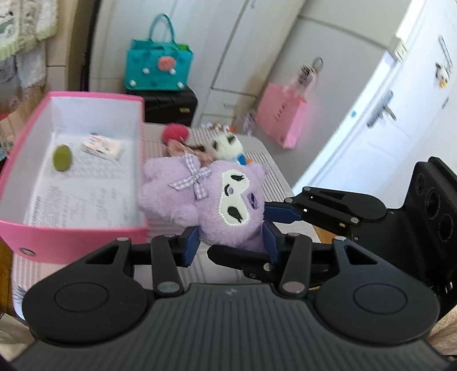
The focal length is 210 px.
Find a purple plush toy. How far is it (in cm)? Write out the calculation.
Location: (219, 197)
Edges: (140, 189), (263, 208)
Size in pixels = √((263 − 140)² + (208 − 189)²) = 124 px
True size ≈ 9.5 cm
Depth = focal length × true size ÷ size in pixels = 210 × 9.5 ÷ 124 = 16.1 cm
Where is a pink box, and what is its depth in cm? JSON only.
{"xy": [56, 217], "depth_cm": 24.7}
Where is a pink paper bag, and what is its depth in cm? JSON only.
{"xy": [281, 110], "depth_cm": 108.4}
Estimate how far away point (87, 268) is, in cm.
6.1
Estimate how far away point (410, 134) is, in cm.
101.1
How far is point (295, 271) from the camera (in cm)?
7.1
